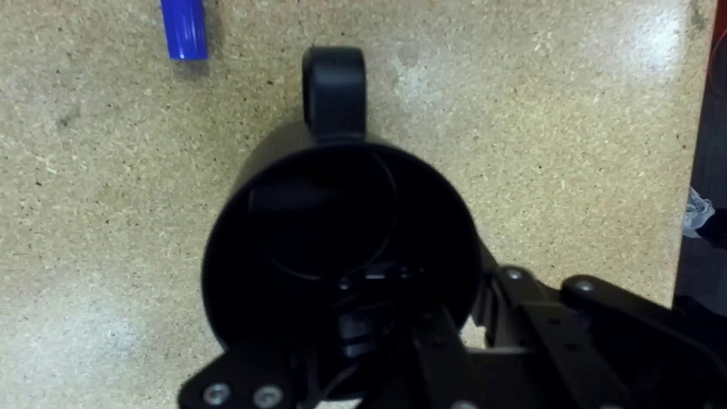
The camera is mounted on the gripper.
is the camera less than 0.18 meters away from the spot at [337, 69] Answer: Yes
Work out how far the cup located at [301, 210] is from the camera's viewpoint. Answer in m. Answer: 0.19 meters
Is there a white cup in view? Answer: No
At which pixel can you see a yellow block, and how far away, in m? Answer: Not in the image
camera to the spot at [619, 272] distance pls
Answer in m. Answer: 0.26 meters
